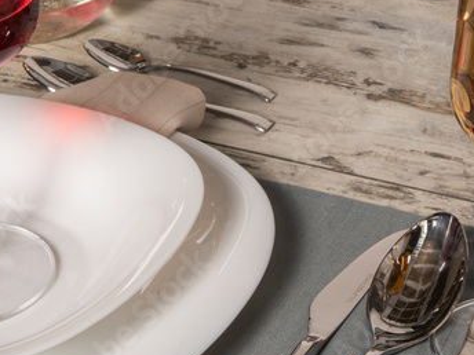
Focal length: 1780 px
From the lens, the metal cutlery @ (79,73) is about 91cm away.
